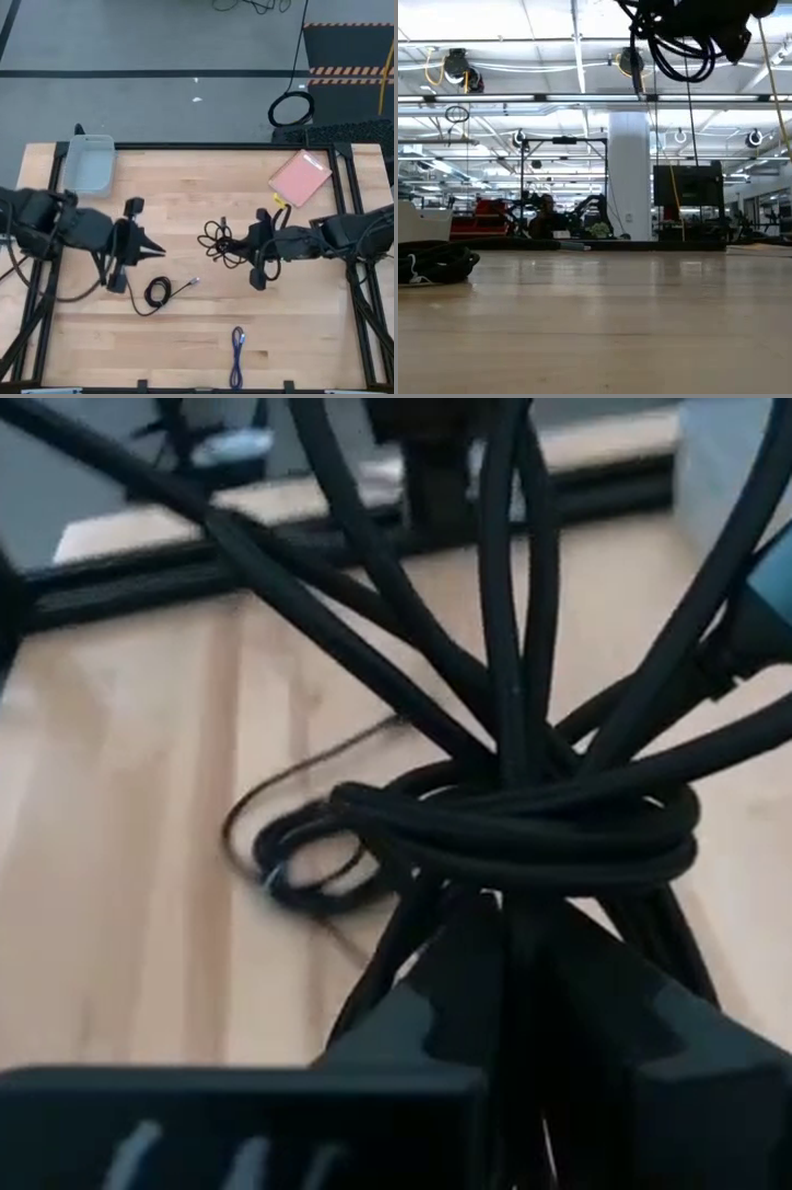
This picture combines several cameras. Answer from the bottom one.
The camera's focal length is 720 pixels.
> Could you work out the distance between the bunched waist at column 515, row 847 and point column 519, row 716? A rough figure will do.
approx 2 centimetres
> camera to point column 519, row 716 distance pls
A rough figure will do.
Roughly 9 centimetres from the viewpoint.
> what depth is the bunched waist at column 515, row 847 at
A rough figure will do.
Roughly 9 centimetres.
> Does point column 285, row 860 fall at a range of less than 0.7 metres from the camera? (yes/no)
Yes.
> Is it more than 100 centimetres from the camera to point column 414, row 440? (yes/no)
No.
